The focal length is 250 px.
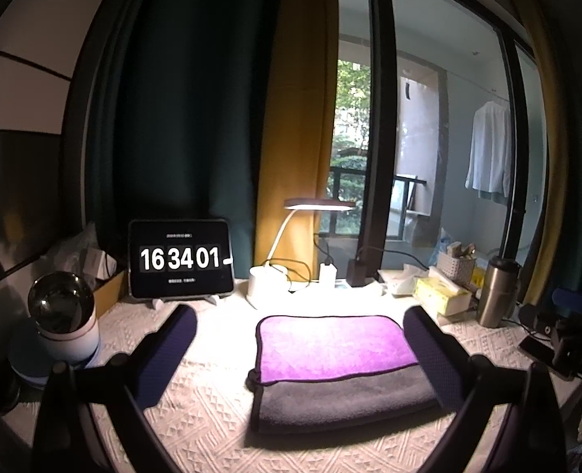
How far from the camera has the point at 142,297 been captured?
461mm

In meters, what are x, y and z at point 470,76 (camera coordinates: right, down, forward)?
(1.825, -1.650, 1.624)

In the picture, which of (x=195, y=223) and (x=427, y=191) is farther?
(x=427, y=191)

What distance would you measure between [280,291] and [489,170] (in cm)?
194.8

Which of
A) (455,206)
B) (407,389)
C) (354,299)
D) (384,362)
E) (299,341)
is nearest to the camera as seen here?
(407,389)

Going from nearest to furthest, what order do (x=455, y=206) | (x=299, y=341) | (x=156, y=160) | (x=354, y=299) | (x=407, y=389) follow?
(x=407, y=389) < (x=299, y=341) < (x=156, y=160) < (x=354, y=299) < (x=455, y=206)

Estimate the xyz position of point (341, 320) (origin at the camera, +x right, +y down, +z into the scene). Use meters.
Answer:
(0.107, 0.178, 0.498)

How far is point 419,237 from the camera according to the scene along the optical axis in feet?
7.395

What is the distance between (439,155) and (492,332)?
215.5cm

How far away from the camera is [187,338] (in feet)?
0.313

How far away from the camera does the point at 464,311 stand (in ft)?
1.574

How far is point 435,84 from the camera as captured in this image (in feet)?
6.074

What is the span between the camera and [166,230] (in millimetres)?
524

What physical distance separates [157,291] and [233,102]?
1.480ft

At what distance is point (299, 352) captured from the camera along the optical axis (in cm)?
39.2

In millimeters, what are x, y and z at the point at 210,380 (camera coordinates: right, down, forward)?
(-119, 210, 304)

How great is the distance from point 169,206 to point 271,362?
0.433 metres

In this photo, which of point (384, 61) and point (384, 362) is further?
point (384, 61)

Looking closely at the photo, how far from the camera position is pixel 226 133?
51.7 cm

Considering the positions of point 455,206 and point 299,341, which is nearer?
point 299,341

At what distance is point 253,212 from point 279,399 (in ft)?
1.435

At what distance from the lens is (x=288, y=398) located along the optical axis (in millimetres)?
267

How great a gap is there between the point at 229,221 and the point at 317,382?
1.393 ft
